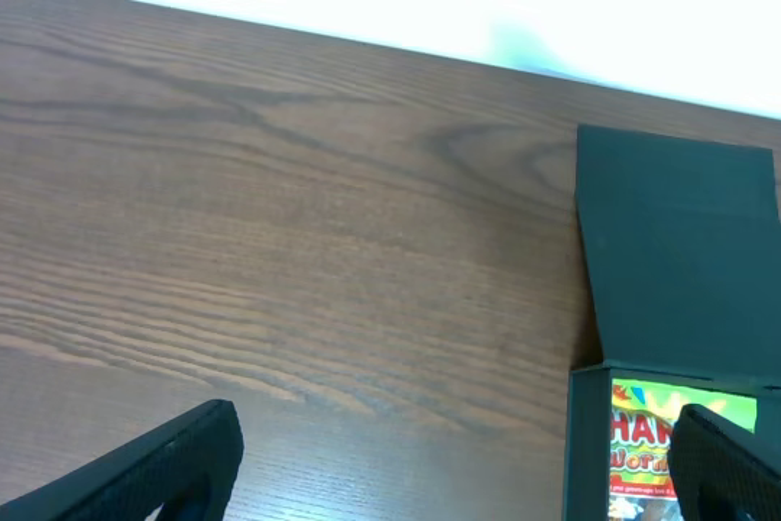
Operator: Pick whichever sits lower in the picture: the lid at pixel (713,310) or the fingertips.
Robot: the fingertips
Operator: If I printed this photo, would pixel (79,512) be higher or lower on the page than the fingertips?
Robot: lower
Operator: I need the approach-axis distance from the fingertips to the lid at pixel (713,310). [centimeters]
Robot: about 24.2 centimeters
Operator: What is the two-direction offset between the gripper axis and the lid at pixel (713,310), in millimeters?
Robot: right: 206 millimeters; down: 124 millimeters
